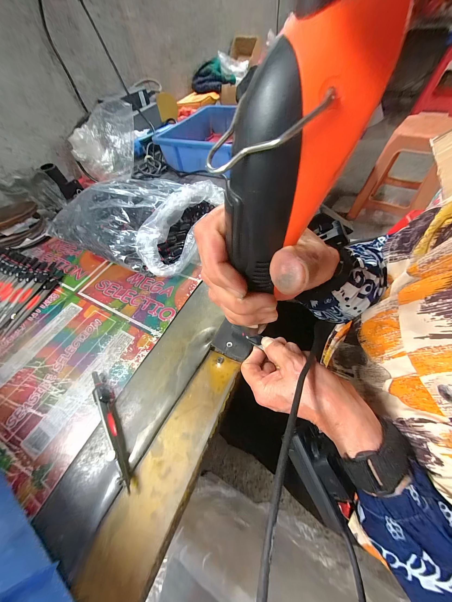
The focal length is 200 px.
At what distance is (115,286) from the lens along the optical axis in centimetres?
34.3

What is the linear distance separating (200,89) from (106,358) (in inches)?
45.00

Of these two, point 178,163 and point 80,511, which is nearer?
point 80,511

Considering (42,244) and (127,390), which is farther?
(42,244)

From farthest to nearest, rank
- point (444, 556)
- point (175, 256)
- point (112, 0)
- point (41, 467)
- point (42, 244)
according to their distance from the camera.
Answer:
1. point (112, 0)
2. point (42, 244)
3. point (175, 256)
4. point (41, 467)
5. point (444, 556)

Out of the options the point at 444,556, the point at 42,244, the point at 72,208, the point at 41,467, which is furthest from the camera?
the point at 42,244

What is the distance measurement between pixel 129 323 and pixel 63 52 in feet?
2.170

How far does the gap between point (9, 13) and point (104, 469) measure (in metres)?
0.784

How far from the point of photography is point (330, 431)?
16.6 centimetres

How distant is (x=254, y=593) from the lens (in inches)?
8.88

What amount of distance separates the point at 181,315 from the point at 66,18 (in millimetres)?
710

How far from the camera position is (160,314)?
302 millimetres

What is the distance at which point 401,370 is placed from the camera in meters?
0.193

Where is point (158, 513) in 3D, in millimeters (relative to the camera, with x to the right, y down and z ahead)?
(-60, 188, 181)

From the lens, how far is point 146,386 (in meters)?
0.246

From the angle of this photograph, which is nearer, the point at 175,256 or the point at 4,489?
the point at 4,489

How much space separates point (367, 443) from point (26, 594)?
9.98 inches

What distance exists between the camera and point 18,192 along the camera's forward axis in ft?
1.527

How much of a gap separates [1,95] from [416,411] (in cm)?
84.0

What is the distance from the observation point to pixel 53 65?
1.518 ft

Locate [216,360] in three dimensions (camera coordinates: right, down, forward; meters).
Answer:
(-0.012, 0.074, 0.255)

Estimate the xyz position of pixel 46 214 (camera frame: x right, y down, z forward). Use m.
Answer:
(-0.418, -0.201, 0.475)

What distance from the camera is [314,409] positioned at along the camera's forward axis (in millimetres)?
170
